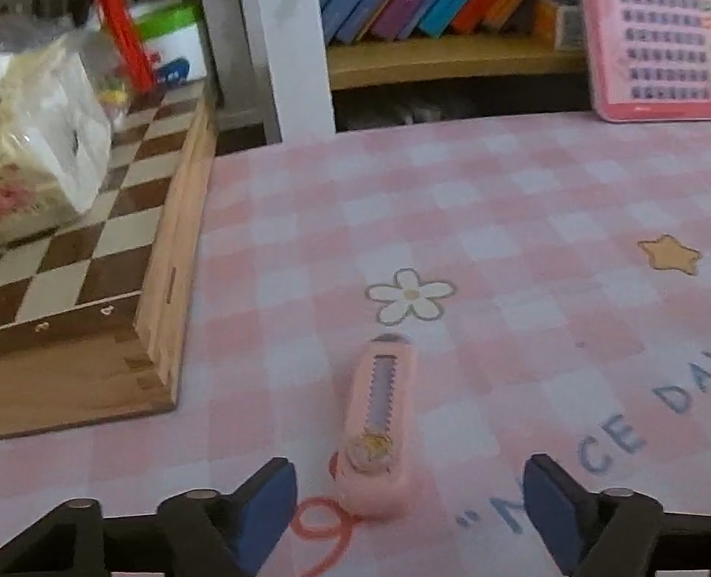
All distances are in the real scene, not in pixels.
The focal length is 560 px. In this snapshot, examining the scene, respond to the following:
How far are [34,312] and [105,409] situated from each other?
0.164ft

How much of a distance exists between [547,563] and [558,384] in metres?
0.075

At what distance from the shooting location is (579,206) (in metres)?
0.299

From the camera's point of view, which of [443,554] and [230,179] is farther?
[230,179]

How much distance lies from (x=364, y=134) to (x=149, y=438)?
0.266m

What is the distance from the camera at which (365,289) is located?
26.2 cm

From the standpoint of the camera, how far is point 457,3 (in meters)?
0.425

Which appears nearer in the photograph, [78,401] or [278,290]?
[78,401]

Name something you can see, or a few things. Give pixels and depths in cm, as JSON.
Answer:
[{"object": "pink utility knife", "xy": [380, 424], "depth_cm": 18.4}, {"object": "wooden chessboard box", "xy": [61, 296], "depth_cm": 20.6}]

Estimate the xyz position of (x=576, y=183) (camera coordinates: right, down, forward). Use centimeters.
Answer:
(13.4, -6.6, 31.9)

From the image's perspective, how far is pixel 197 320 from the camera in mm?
259

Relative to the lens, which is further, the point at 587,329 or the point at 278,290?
the point at 278,290

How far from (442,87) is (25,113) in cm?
33.9

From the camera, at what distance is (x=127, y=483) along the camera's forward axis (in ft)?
0.633

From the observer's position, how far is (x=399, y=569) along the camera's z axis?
15.8 centimetres

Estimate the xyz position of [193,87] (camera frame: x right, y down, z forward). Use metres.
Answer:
(-0.122, -0.150, 0.385)

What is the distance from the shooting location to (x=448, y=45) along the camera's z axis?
42.7cm

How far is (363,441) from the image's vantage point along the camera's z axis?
18.0 cm
